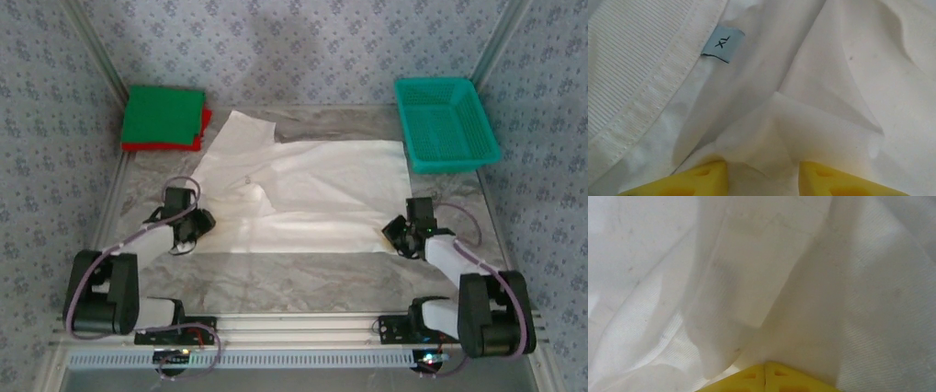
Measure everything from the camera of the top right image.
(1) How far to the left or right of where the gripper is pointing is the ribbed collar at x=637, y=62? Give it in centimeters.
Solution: Left: 4 centimeters
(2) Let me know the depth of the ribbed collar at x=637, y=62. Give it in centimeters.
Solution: 8 centimeters
